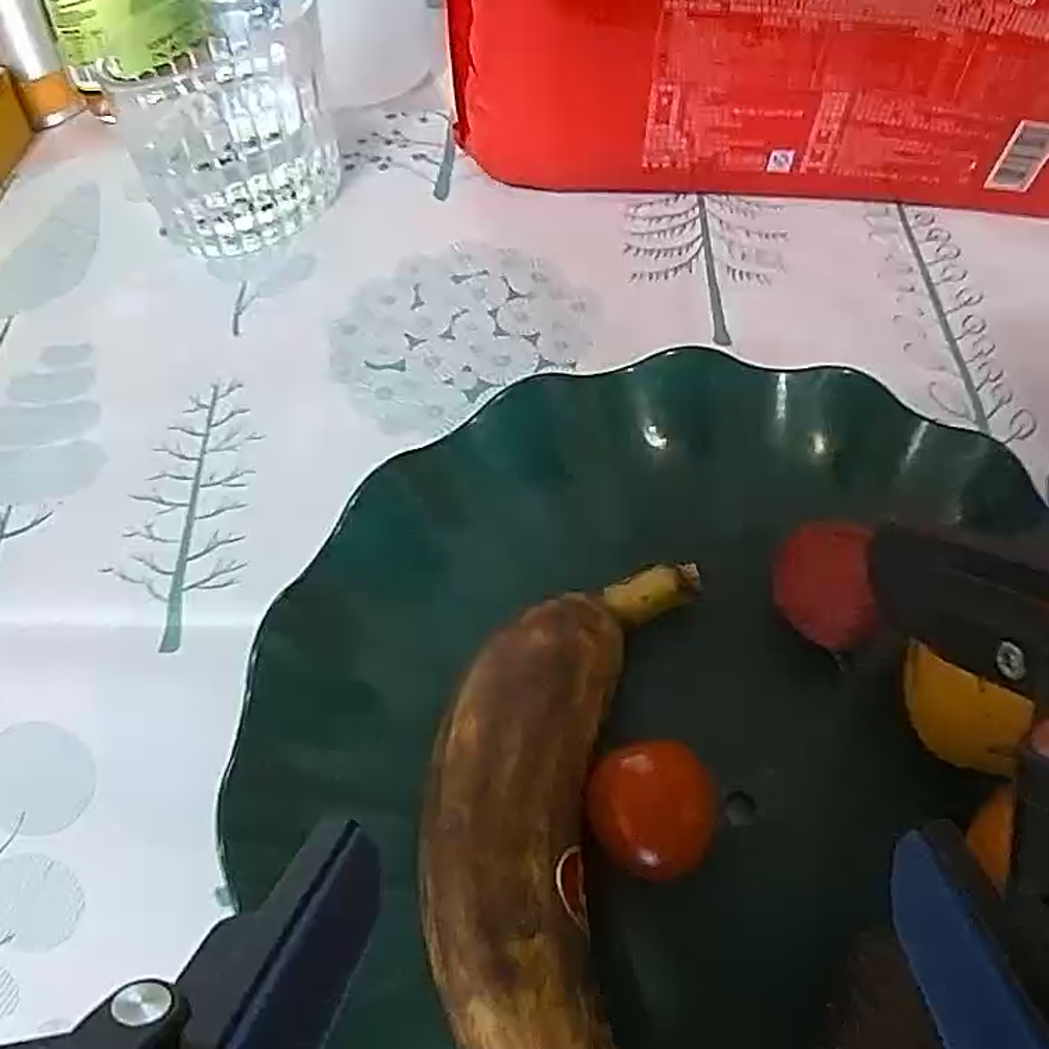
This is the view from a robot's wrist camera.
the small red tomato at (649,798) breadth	28 millimetres
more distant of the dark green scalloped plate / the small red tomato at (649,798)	the dark green scalloped plate
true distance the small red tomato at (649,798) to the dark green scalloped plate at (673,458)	98 millimetres
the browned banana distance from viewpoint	168 millimetres
